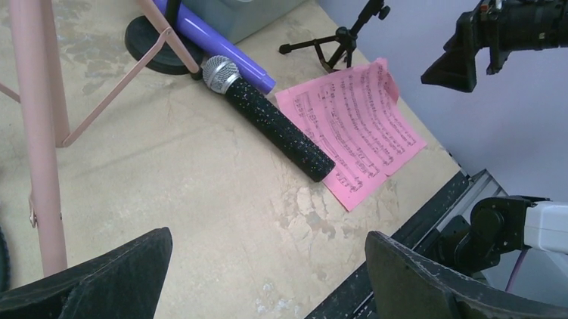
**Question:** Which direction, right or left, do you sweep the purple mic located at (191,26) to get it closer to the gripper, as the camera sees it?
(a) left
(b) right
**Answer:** b

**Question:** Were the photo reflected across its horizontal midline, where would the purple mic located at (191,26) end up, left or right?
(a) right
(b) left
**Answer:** b

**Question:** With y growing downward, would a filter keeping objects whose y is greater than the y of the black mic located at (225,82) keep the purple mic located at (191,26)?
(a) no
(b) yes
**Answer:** a

